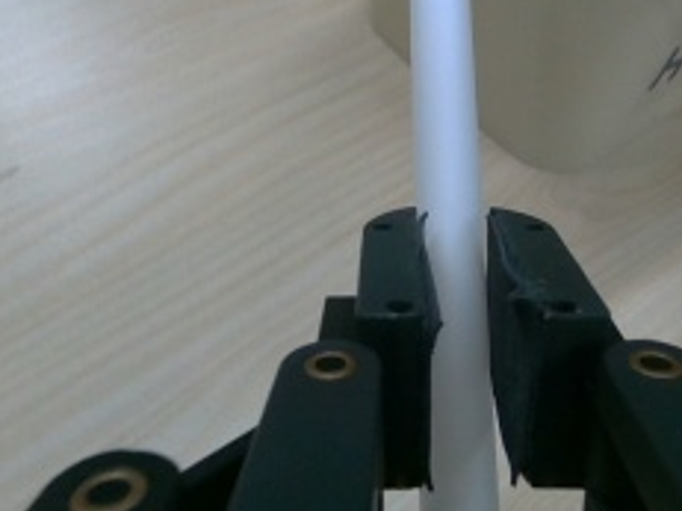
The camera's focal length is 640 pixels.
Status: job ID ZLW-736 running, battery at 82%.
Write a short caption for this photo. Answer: Black gripper jaws around a white tube
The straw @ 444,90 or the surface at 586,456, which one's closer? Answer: That's the surface at 586,456.
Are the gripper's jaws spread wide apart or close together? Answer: Close together
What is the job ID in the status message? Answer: ZLW-736
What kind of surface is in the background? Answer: Light wood-grain surface
